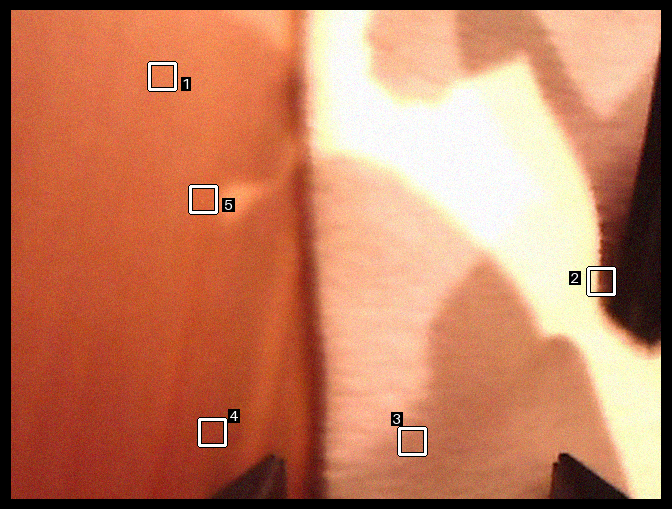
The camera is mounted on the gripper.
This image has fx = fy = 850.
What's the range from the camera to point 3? About 0.136 meters.
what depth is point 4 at About 0.132 meters.
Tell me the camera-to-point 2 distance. About 0.149 meters.
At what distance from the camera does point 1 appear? About 0.136 meters.
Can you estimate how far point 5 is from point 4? About 0.036 meters.
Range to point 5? About 0.135 meters.
